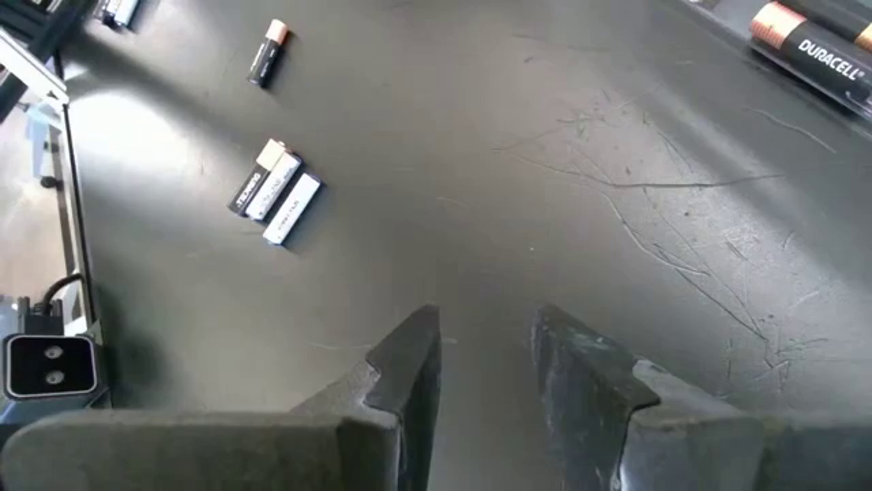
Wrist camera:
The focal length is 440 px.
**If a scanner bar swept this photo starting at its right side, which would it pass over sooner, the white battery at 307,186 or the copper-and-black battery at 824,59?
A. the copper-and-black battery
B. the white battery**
A. the copper-and-black battery

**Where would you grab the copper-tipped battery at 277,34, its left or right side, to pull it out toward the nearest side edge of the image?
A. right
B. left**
B. left

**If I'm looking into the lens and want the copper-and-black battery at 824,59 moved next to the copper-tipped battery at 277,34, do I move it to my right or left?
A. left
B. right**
B. right

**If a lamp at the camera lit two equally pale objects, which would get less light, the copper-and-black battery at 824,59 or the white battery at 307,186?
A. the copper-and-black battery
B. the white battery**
B. the white battery

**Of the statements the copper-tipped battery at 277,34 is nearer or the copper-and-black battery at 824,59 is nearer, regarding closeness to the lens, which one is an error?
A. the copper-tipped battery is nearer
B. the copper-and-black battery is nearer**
A. the copper-tipped battery is nearer

